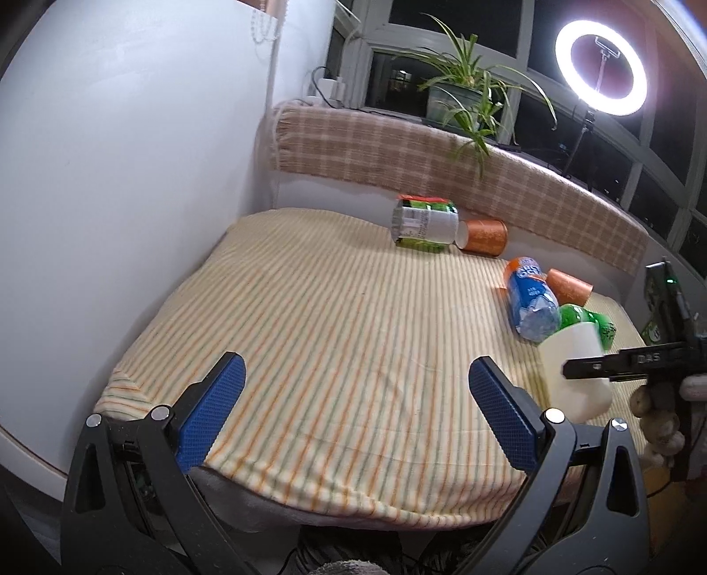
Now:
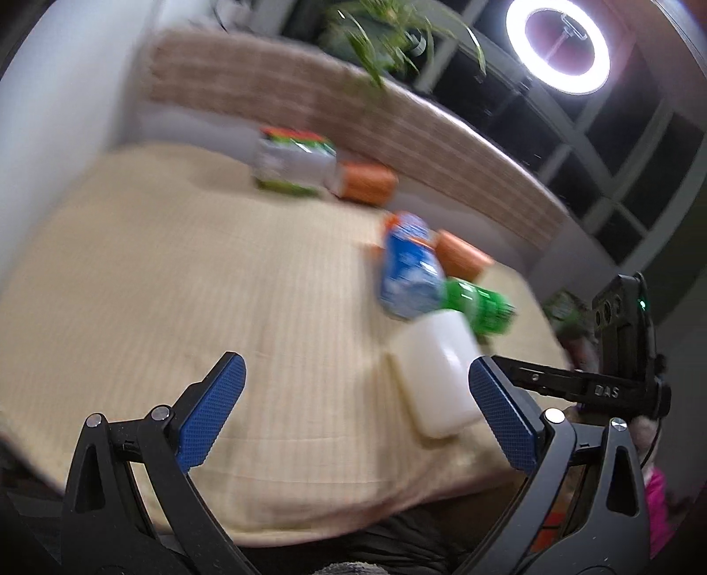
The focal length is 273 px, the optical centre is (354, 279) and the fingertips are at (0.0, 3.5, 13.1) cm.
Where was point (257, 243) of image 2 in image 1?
[411, 289]
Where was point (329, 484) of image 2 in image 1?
[486, 466]
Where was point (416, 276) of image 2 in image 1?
[540, 303]
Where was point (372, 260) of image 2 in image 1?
[501, 299]
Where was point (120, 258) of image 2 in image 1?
[299, 298]
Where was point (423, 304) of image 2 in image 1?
[545, 328]
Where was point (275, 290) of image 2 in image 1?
[433, 323]
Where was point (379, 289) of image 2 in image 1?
[510, 320]
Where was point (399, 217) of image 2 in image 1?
[518, 261]
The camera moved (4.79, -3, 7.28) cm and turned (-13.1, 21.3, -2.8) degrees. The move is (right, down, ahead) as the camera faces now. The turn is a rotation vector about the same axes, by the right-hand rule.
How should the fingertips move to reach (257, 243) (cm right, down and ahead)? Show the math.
In image 1: (411, 289)
Lens distortion: too large to triangulate
Depth by eye ≈ 27.4 cm
Right of the camera ≈ -10.2 cm
Down from the camera ≈ -3.7 cm
From the fingertips = (right, down, depth) - fingertips = (-10.2, -3.7, 27.4) - (0.0, 3.5, 13.1) = (-10.2, -7.2, 14.3) cm
Between the fingers? no
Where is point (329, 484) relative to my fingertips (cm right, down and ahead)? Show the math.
In image 1: (486, 466)
Lens distortion: large, but it has little effect on this depth
Without the rotation = (486, 466) rotated by (13.1, -21.3, 2.8) degrees = (362, 377)
Parallax in y = 377 - 484 = -107 px
Pixels from centre = 377 - 279 = 98 px
Depth = (focal length × move down - pixels from centre × move ahead) / parallax = (273 × (-3) - 98 × 7.28) / (-107) = (-819 - 713.44) / (-107) = -1532.44 / (-107) = 14.3 cm
Right of the camera ≈ -1.7 cm
Down from the camera ≈ 13.6 cm
From the fingertips = (right, down, depth) - fingertips = (-1.7, 13.6, 14.3) - (0.0, 3.5, 13.1) = (-1.7, 10.1, 1.2) cm
Between the fingers? no
